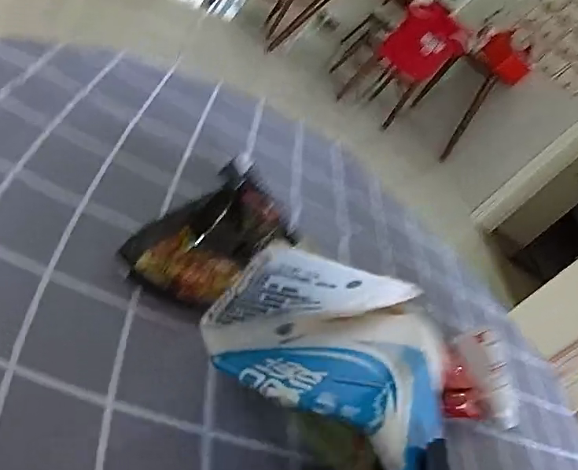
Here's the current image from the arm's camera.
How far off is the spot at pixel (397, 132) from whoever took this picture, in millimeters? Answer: 3017 mm.
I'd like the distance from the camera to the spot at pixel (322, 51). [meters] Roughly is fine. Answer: 3.29 m.
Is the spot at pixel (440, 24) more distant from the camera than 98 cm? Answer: Yes.
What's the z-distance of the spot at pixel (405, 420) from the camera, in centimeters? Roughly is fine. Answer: 10 cm.
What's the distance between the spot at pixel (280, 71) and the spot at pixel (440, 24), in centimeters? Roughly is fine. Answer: 90 cm.
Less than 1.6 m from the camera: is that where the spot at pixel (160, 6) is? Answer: No.
